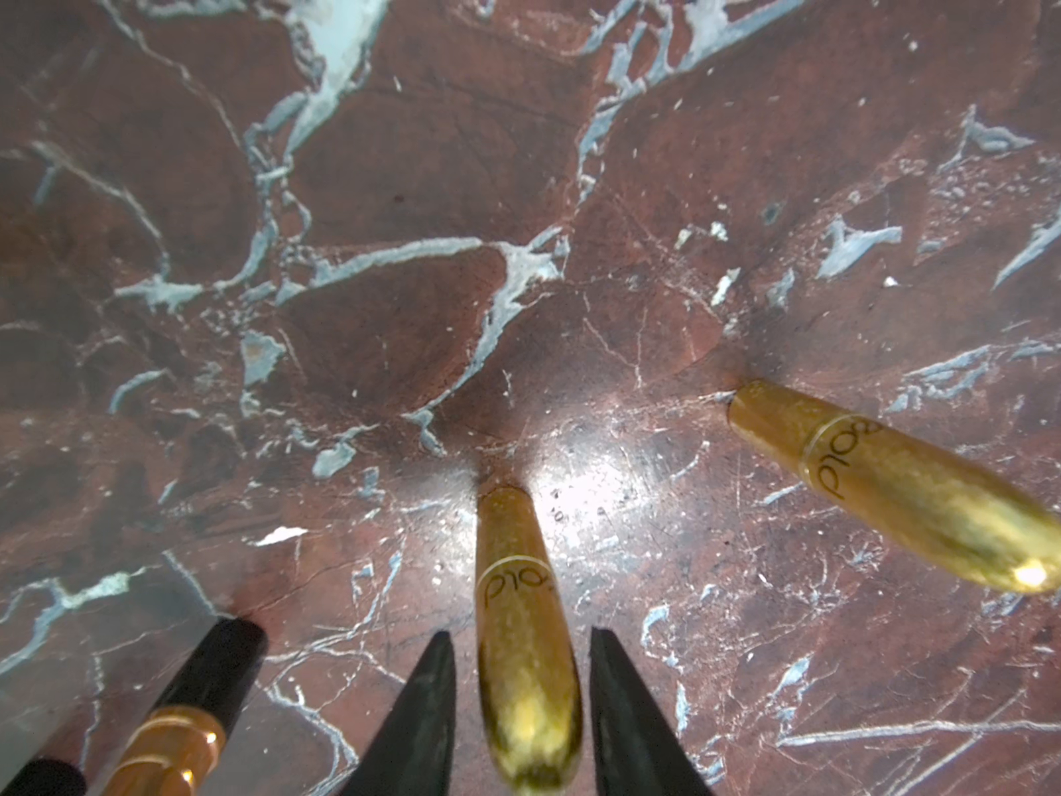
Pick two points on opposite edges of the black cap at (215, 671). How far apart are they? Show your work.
Real size ≈ 1.8 cm
Edges: (188, 659), (251, 687)
Size in pixels = √((251 − 188)² + (687 − 659)²) = 69 px
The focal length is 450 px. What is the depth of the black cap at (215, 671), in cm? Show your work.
Distance = focal length × real size ÷ size in pixels = 450 × 1.8 ÷ 69 = 11.7 cm
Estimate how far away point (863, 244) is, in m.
0.13
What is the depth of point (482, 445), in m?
0.13
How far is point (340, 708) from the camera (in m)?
0.15
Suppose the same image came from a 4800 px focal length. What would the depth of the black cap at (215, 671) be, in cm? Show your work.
Distance = focal length × real size ÷ size in pixels = 4800 × 1.8 ÷ 69 = 125.2 cm
